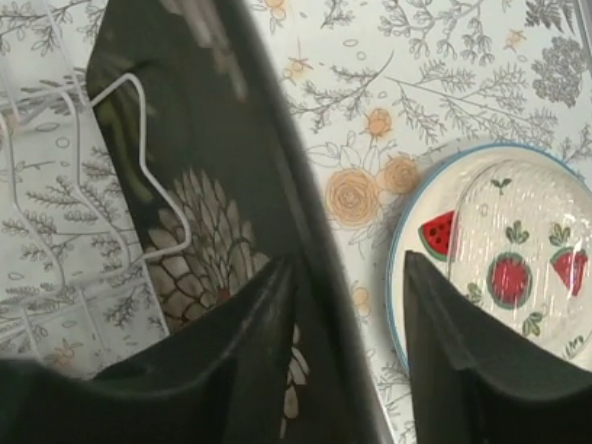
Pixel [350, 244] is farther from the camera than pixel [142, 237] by 5.3 centimetres.
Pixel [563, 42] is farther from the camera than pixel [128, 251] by 11.5 centimetres.
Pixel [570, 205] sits 42.2 centimetres from the camera.
